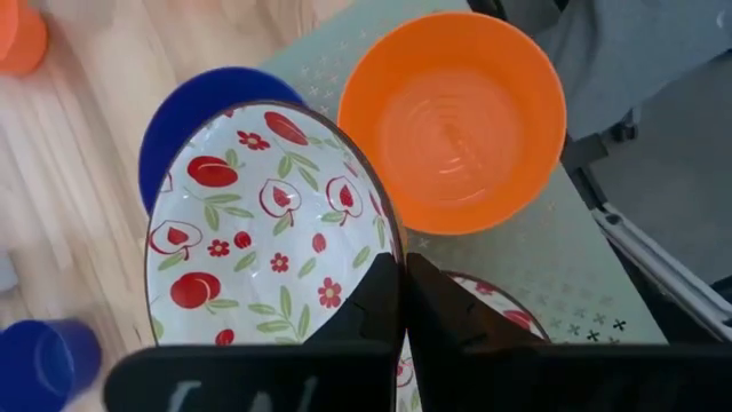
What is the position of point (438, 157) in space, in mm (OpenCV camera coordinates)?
(44, -33, 236)

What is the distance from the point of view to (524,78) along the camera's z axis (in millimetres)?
200

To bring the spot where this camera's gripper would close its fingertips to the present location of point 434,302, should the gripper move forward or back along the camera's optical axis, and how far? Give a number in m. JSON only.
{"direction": "back", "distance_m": 0.036}

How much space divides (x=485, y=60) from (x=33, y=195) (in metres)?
0.578

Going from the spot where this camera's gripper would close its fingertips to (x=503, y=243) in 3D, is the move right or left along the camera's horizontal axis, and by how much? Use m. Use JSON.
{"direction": "right", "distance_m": 0.076}

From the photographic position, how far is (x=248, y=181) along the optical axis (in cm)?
14.4

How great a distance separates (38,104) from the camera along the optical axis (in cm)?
48.5

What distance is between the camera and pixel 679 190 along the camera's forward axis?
3.511 ft

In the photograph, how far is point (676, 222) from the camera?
1071mm

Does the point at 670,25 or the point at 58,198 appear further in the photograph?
the point at 670,25

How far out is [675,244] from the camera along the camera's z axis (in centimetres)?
107.1

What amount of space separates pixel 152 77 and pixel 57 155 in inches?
6.54

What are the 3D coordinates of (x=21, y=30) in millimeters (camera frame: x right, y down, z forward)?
(-421, -217, 445)

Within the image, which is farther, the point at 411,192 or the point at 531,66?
the point at 411,192

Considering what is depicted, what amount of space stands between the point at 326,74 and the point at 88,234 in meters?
0.406

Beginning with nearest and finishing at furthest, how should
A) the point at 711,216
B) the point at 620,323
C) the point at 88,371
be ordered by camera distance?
the point at 620,323
the point at 88,371
the point at 711,216

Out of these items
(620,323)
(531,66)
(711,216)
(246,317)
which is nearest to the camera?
(246,317)

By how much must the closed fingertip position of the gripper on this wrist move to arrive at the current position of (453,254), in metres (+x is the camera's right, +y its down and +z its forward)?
(0.045, 0.010, 0.131)

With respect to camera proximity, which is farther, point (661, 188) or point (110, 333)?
point (661, 188)

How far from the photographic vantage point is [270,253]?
5.97 inches

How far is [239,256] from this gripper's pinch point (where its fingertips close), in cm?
7.7

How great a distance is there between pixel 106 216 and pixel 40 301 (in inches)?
5.73

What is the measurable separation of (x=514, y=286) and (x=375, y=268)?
0.170 metres

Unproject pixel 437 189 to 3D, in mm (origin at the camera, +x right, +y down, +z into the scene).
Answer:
(44, -13, 236)

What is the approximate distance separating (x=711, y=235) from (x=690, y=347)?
140.4 cm

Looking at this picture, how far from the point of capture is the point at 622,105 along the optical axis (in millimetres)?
572

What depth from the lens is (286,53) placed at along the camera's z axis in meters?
0.265
